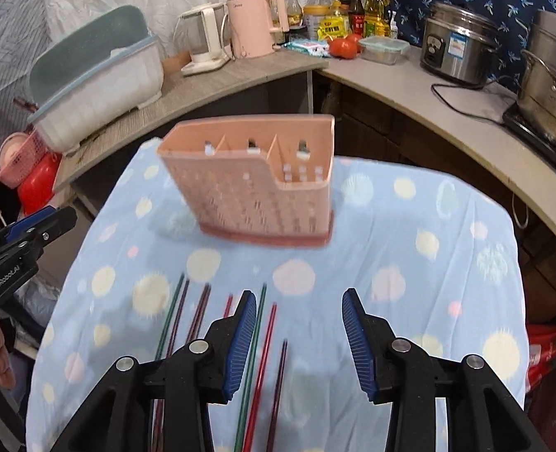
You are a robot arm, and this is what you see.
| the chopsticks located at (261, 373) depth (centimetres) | 23 |
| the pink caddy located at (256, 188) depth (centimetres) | 25 |
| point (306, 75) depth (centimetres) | 68 |
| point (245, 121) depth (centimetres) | 26 |
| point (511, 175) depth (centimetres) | 32 |
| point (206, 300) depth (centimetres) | 29 |
